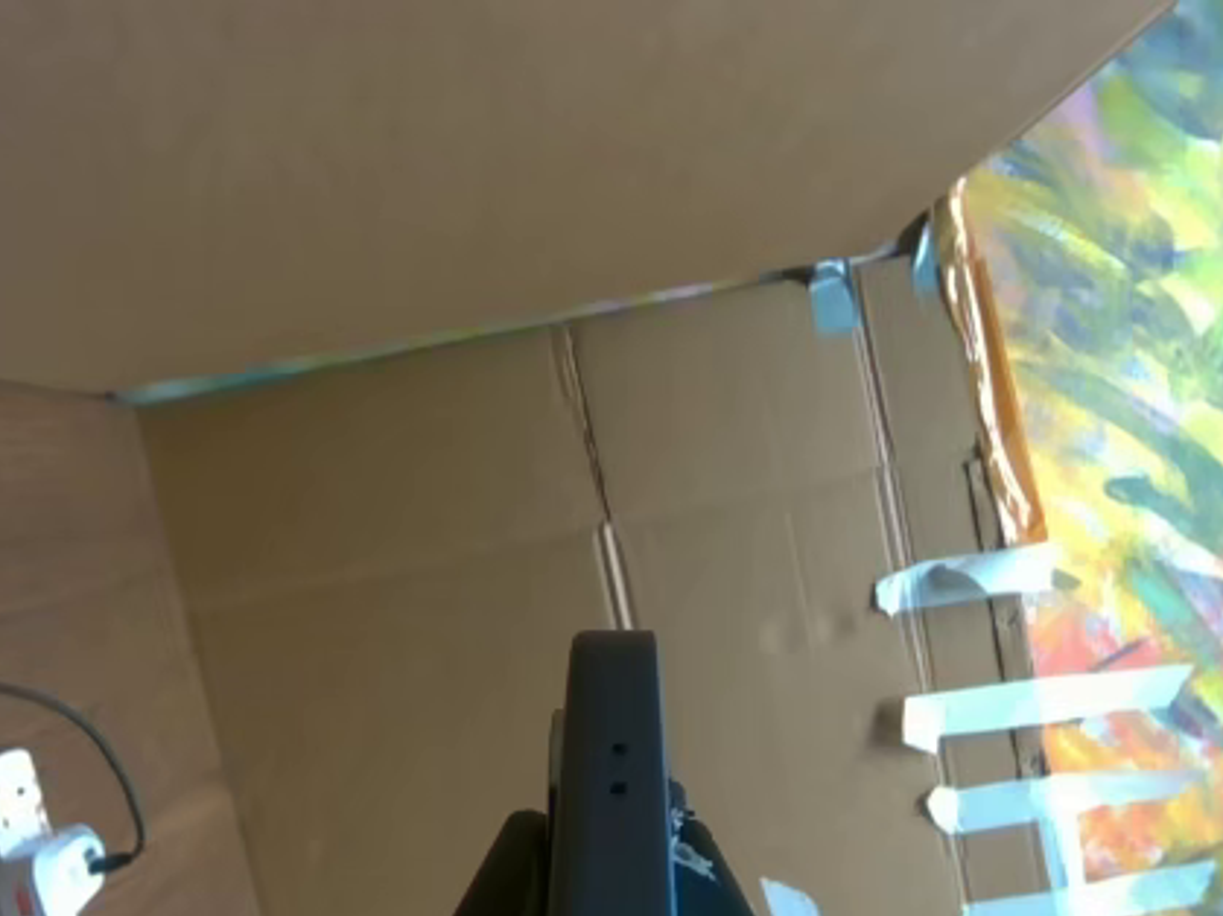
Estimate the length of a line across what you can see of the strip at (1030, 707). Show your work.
Physical size: about 30.8 cm
Edge pixels: (904, 726), (1181, 686)
Apparent size = sqrt((1181 - 904)^2 + (726 - 686)^2) = 280 px
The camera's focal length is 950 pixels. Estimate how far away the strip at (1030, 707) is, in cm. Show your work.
Distance = focal length * physical size / apparent size = 950 * 30.8 / 280 = 104.5 cm
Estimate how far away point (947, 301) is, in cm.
96.9
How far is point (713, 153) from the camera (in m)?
0.539
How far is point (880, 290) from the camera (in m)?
0.964
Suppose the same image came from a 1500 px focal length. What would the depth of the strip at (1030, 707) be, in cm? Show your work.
Distance = focal length * physical size / apparent size = 1500 * 30.8 / 280 = 165.0 cm
